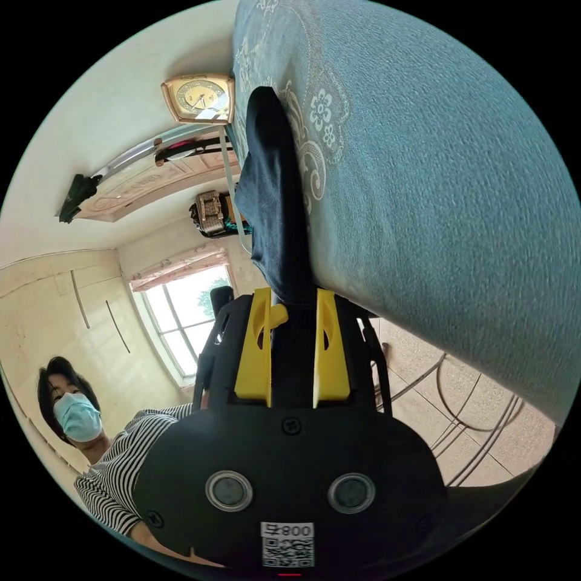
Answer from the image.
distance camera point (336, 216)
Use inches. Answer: Roughly 6.0 in
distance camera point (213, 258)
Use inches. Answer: Roughly 132.2 in
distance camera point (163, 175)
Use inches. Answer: Roughly 51.6 in
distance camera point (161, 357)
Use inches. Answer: Roughly 144.7 in
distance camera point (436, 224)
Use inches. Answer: Roughly 2.5 in
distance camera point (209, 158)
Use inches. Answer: Roughly 55.1 in
